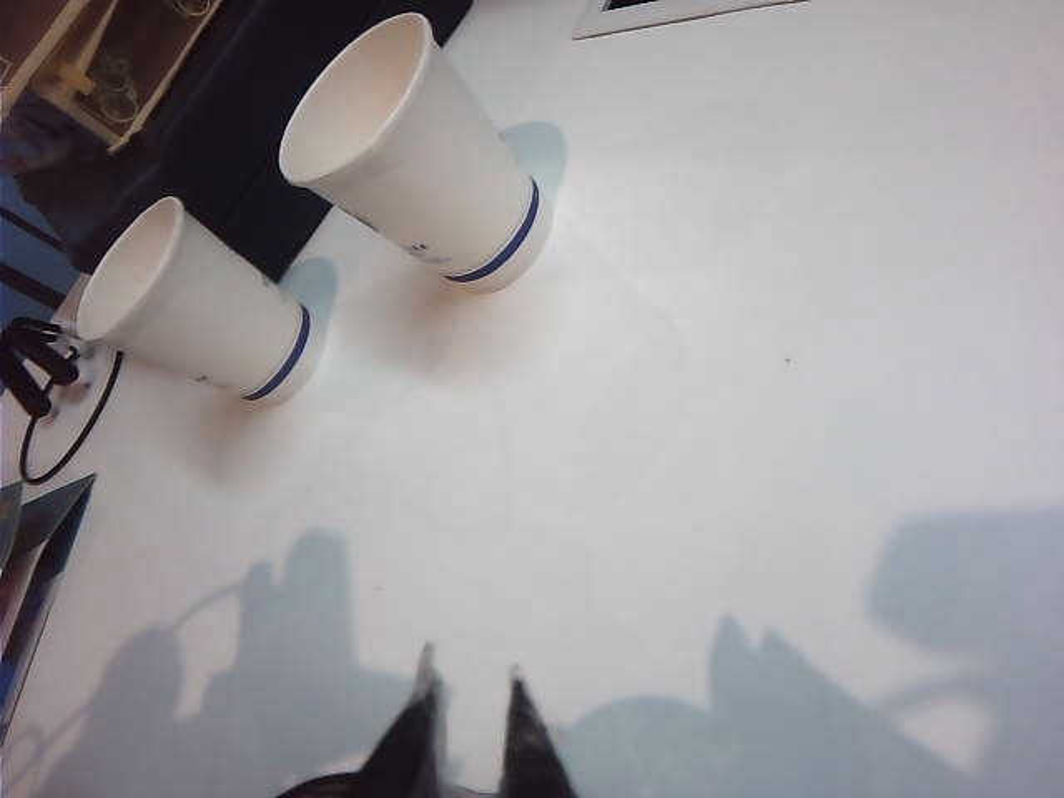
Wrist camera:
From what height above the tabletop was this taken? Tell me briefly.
It's 18.3 cm up.

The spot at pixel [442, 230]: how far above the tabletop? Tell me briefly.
Its height is 4.1 cm.

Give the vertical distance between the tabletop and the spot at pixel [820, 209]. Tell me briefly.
It's 0.0 cm up.

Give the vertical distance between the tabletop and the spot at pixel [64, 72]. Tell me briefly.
It's 13.2 cm up.

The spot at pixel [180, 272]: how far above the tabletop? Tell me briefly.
Its height is 7.8 cm.

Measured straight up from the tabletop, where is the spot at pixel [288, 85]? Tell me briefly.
Its height is 5.8 cm.

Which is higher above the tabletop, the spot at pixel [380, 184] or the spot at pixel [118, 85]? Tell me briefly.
The spot at pixel [118, 85] is higher.

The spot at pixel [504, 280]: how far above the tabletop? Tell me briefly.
Its height is 0.0 cm.

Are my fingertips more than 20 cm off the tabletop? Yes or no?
No.

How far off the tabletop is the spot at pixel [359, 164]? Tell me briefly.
It's 8.2 cm up.

